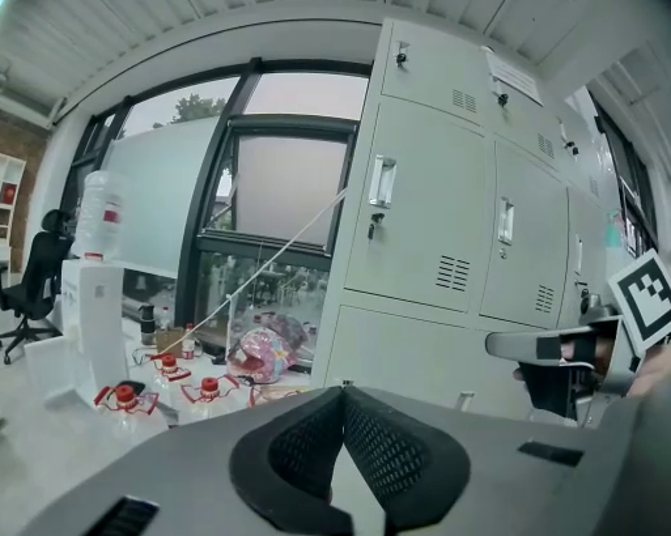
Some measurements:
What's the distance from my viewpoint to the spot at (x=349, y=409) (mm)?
Somewhere near 87 millimeters.
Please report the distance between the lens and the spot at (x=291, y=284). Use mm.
It's roughly 1295 millimeters from the lens.
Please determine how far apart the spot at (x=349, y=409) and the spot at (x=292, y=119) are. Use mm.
1558 millimeters
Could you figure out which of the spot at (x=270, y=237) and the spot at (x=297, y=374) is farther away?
The spot at (x=270, y=237) is farther.
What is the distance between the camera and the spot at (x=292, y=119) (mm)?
The camera is 1177 millimeters from the spot at (x=292, y=119).
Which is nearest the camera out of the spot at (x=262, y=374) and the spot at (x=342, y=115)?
Pretty sure it's the spot at (x=262, y=374).
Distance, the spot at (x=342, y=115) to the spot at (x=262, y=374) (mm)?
Approximately 1651 millimeters.
